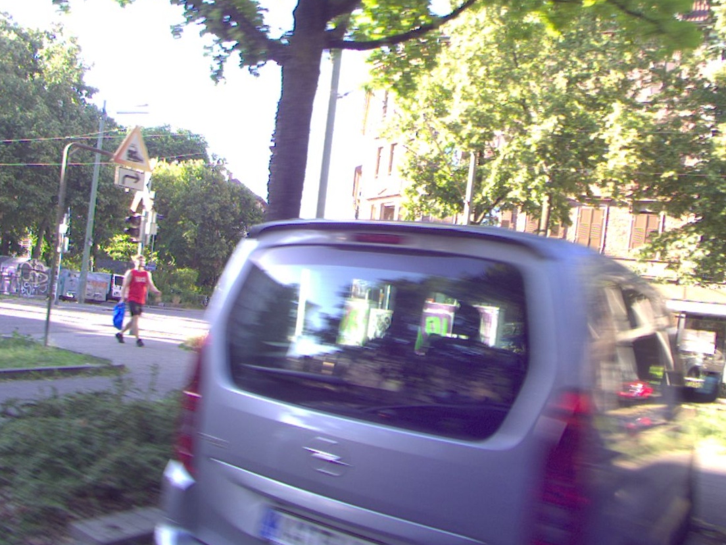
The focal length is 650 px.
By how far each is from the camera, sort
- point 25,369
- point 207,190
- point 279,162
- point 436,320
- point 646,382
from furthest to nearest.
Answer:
point 207,190, point 25,369, point 279,162, point 646,382, point 436,320

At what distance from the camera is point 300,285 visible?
2.56 meters

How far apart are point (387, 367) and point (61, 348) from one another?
35.2 ft

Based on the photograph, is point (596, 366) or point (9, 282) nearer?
point (596, 366)

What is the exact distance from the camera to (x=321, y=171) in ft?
42.5

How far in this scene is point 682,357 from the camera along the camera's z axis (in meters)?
3.89

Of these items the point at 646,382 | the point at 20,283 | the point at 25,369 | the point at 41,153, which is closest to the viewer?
the point at 646,382

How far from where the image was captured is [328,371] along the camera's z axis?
7.22 ft

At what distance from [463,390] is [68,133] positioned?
39.2 meters

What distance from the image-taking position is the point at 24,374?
8.12 meters

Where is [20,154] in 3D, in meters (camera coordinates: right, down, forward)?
(-18.37, -6.01, 35.73)

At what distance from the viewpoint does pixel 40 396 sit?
23.8 ft

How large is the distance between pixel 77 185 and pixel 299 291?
132ft

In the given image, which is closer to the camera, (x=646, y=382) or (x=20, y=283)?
(x=646, y=382)

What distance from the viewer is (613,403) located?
1970 mm

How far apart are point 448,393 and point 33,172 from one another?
38.3m

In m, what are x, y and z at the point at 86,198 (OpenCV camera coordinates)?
(-15.81, -4.00, 37.90)

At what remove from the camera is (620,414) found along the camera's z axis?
2092mm

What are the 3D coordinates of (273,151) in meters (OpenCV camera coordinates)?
(-0.81, -1.04, 6.01)

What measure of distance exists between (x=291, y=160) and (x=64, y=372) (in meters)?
4.80

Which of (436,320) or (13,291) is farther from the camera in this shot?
(13,291)

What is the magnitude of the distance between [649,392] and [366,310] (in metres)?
1.13

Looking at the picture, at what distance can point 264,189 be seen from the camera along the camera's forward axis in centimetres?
598
